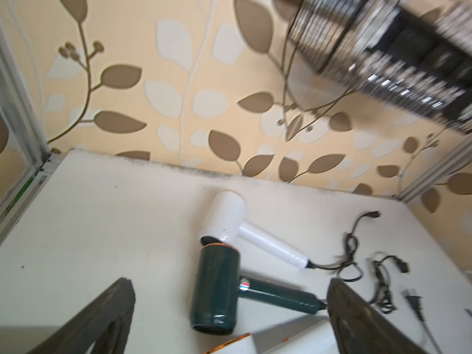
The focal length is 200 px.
<question>What's the forward offset of the green dryer seen at x=217, y=291 from the fingertips along the tool axis in cm?</question>
<answer>Something like 12.7 cm.</answer>
<question>My fingers vs the green dryer seen at x=217, y=291: how far apart, left to right in cm?</question>
<answer>Roughly 1.7 cm to the left for the green dryer seen at x=217, y=291.</answer>
<question>Looking at the wrist camera feed, what's the up/down separation between the green dryer seen at x=217, y=291 and the gripper's pointing line in cm?</question>
<answer>Shift 18.6 cm down to line up.</answer>
